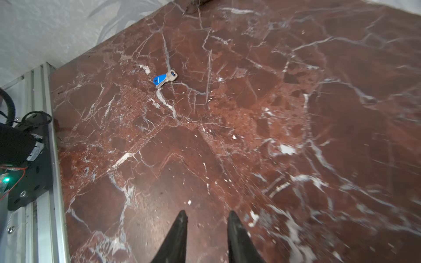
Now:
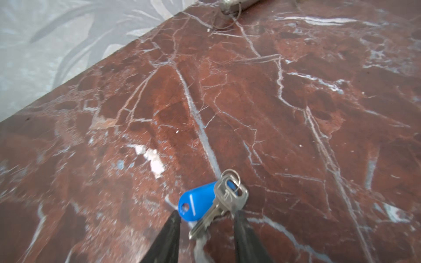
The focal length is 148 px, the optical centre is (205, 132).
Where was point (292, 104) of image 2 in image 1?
[206, 48]
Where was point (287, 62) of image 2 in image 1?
[213, 31]
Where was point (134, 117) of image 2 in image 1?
[140, 54]
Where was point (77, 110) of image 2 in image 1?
[113, 52]
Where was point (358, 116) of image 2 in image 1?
[227, 52]
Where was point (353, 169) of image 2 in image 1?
[215, 68]
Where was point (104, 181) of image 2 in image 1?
[126, 76]
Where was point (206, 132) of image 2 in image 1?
[169, 59]
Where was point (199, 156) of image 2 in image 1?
[164, 67]
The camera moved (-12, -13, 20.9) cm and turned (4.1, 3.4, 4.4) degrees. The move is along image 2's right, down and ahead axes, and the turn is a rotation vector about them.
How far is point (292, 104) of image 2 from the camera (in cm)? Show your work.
In image 1: (206, 48)
Lens distortion: small, but non-square pixels can throw off triangulation
Estimated depth: about 15.1 cm
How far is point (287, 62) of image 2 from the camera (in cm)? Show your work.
In image 1: (213, 31)
Lens distortion: small, but non-square pixels can throw off triangulation
Estimated depth: about 17.9 cm
